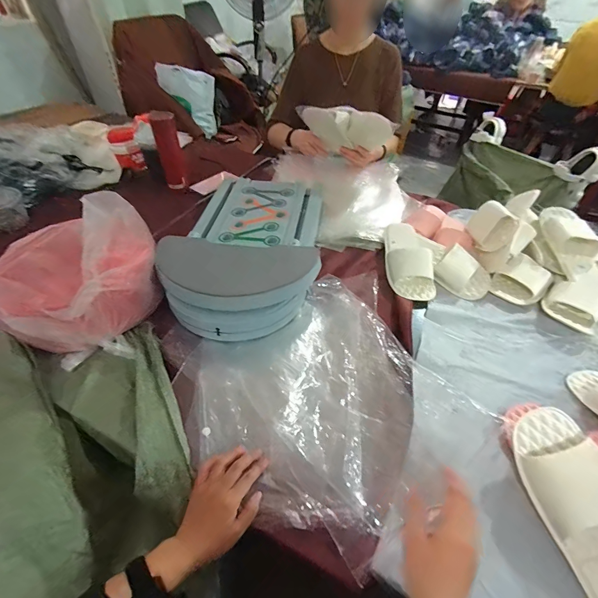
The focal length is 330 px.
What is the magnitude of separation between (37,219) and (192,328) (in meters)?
0.682

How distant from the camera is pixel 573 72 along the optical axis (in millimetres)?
1690

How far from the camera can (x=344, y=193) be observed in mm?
912

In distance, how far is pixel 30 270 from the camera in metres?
0.532

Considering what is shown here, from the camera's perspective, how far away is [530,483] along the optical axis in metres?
0.432

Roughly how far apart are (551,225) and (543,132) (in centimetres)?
157.3

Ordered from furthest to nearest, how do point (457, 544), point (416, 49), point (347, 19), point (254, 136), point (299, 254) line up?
point (416, 49) > point (254, 136) > point (347, 19) > point (299, 254) > point (457, 544)

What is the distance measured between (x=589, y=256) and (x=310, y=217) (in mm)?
617

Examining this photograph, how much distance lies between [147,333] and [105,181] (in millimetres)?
668

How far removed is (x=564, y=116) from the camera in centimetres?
179.3

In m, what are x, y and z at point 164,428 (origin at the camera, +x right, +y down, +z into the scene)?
(-0.210, 0.203, 0.511)

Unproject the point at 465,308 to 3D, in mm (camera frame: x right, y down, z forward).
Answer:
(355, 20, 700)

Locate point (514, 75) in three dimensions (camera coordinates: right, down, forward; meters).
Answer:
(1.320, -1.366, 2.004)

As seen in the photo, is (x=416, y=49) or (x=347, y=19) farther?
(x=416, y=49)

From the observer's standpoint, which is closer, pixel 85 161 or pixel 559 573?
pixel 559 573

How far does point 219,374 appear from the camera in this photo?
57.4 cm

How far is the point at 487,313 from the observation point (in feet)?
2.265

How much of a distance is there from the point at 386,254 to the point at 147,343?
1.815 ft

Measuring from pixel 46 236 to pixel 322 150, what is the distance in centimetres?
77.8

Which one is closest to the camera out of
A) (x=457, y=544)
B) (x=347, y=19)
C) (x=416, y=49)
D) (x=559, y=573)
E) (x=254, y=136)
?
(x=457, y=544)

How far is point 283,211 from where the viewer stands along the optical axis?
0.814 metres

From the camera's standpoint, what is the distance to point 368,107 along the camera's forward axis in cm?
112.8

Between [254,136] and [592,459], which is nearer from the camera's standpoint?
[592,459]
